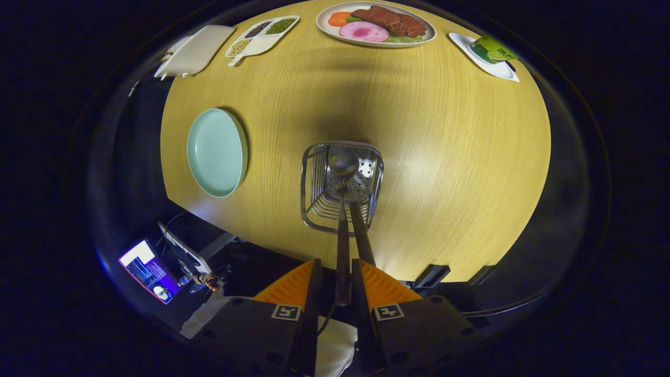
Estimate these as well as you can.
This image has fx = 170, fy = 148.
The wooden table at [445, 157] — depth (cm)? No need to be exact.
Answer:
21
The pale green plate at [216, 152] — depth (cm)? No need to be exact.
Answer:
29
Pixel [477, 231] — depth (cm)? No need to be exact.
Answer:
24
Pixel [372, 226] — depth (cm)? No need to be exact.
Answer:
28
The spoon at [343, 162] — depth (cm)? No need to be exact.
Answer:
23
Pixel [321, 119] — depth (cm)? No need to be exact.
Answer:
23
